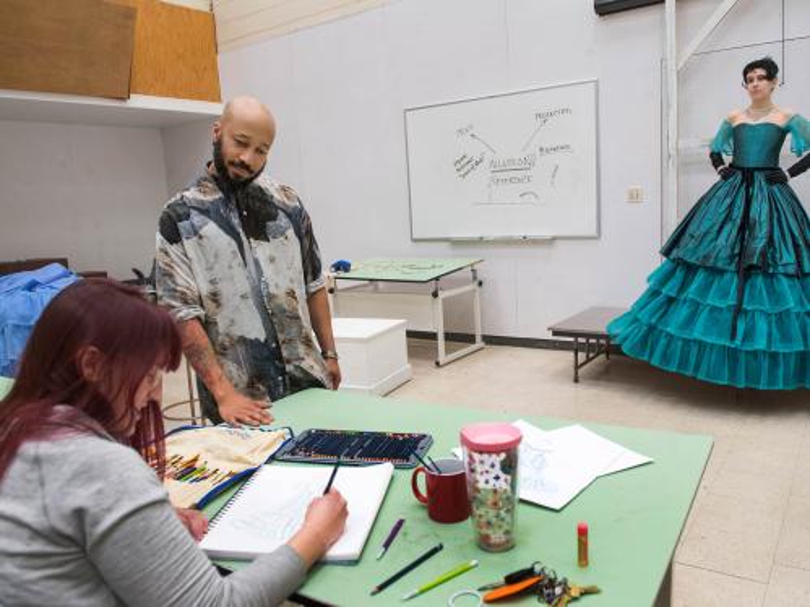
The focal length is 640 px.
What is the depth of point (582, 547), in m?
0.893
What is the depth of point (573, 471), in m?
1.202
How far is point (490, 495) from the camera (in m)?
0.933
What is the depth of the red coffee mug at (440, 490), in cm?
102.6
